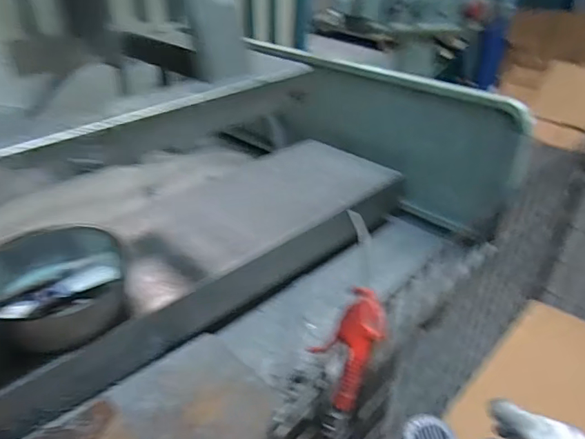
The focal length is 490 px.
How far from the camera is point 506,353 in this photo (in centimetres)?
108.8

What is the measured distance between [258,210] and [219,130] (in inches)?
20.51

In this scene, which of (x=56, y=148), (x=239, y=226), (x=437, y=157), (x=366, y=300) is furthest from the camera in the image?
(x=437, y=157)

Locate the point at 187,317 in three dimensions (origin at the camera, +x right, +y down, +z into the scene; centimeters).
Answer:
(-14.7, 13.9, 67.2)

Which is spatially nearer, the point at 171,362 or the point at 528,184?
the point at 171,362

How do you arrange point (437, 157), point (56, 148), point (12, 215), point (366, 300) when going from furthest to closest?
point (12, 215), point (437, 157), point (366, 300), point (56, 148)

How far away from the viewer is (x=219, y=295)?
705mm

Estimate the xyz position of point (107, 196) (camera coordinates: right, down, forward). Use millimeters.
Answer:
(-437, -52, 1142)

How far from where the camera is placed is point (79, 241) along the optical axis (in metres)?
0.645

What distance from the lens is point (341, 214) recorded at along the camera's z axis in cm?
84.1

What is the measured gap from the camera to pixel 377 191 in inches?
35.69

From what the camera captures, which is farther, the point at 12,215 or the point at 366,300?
the point at 12,215

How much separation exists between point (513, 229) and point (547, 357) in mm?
316

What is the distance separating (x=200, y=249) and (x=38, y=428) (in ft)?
1.091

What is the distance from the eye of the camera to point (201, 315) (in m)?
0.689

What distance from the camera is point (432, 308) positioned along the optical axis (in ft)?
2.490

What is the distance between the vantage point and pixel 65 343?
0.555 metres

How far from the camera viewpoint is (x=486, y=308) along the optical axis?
100.9 cm

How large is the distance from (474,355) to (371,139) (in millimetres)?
544

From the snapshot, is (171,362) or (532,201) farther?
(532,201)

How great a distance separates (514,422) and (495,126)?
55.4 centimetres

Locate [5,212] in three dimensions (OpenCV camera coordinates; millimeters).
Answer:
(-607, -13, 1022)

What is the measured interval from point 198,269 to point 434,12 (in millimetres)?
672
